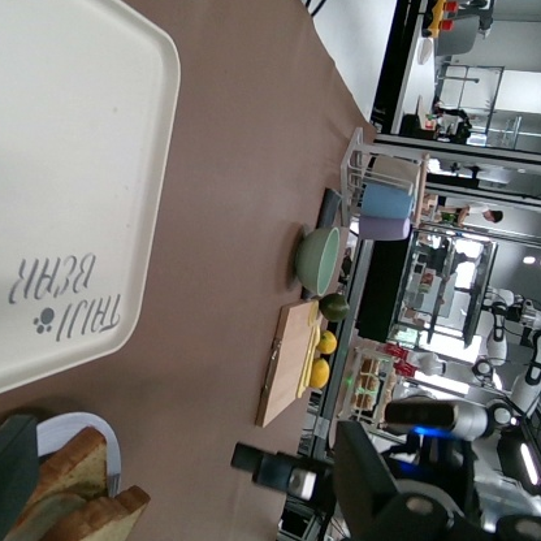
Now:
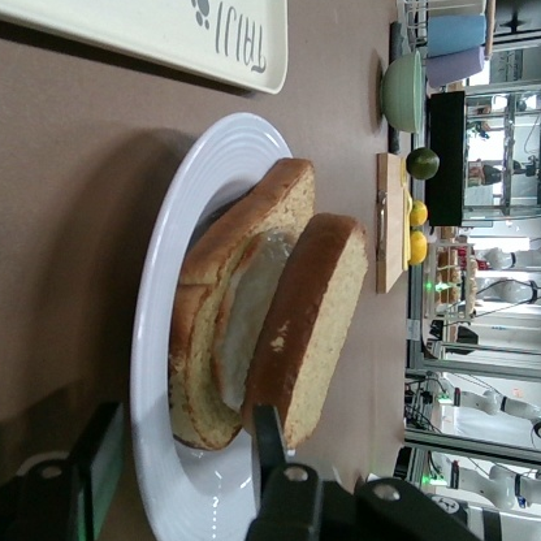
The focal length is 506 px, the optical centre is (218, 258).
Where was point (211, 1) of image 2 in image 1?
[57, 310]
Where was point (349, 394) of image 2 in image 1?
[188, 527]
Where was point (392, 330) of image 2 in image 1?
[278, 445]
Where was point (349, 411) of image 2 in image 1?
out of view
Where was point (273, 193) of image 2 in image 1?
[60, 467]
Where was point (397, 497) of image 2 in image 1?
on the gripper
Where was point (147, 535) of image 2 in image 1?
out of view
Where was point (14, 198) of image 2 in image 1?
out of view
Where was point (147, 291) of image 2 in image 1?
out of view
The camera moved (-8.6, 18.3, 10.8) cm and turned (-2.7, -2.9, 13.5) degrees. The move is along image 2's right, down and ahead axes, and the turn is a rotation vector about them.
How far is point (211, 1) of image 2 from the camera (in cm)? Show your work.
Match in image 1: (57, 310)
Lens distortion: small
Corrected for the turn = (57, 310) rotated by (2.7, 2.9, -13.5) degrees = (99, 318)
Parallax in y = 318 − 1 = 317 px
Pixels from centre = 318 − 258 = 60 px
Depth = (focal length × move down − pixels from centre × move ahead) ÷ parallax = (506 × 18.3 − 60 × 10.8) ÷ 317 = (9259.8 − 648) ÷ 317 = 8611.8 ÷ 317 = 27.2 cm
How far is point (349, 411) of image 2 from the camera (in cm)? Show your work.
Match in image 1: out of view, so can't triangulate
Depth ≈ 65.9 cm
